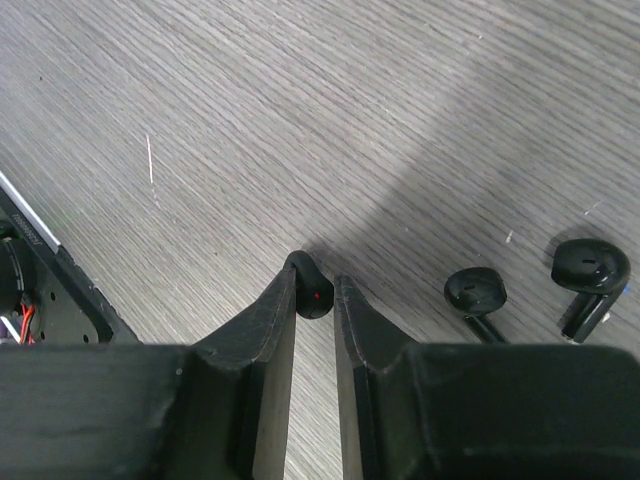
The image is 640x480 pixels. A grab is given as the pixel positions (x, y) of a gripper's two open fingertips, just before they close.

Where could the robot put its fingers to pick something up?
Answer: [[423, 291], [535, 305]]

